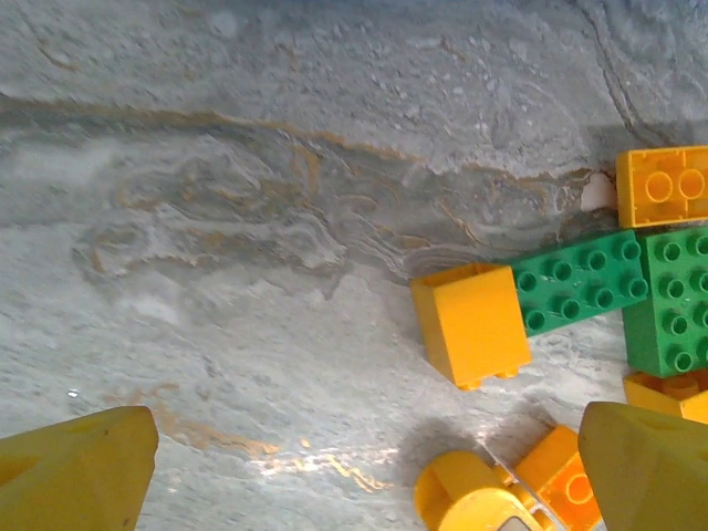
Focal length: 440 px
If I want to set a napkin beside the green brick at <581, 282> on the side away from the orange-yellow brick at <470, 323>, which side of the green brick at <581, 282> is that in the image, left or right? Right.
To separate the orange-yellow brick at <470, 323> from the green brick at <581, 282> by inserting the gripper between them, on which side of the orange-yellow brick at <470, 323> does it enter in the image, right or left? Right.
